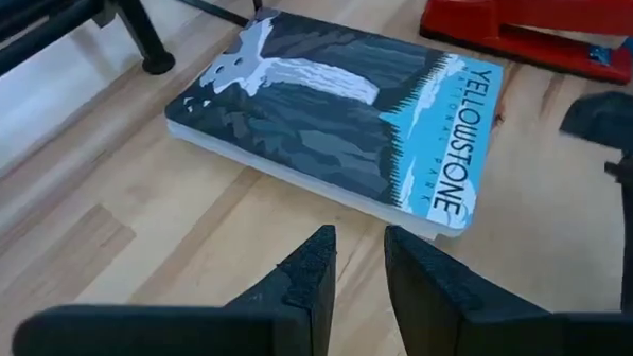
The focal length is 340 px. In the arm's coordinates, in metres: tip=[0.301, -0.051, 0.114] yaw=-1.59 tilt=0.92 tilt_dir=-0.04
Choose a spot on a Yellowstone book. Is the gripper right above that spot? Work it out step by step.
Yellowstone book: pixel (337, 126)
Where the gripper would land: (332, 315)
Gap right in the image: about 0.004 m
Gap up in the image: about 0.118 m
Image right, in the arm's axes = (cos(yaw), sin(yaw)) = (cos(-1.59), sin(-1.59)) = (-0.019, -1.000)
Image up, in the arm's axes = (-sin(yaw), cos(yaw)) = (1.000, -0.019)
Move = gap right * image right + gap up * image up = 0.004 * (-0.019, -1.000) + 0.118 * (1.000, -0.019) = (0.118, -0.006) m
Goal = tip + move = (0.301, -0.051) + (0.118, -0.006) = (0.419, -0.057) m
Length of the move = sqrt(0.118^2 + (-0.006)^2) = 0.118 m
Lined up (within 0.02 m)? 0.118 >= 0.02, so no
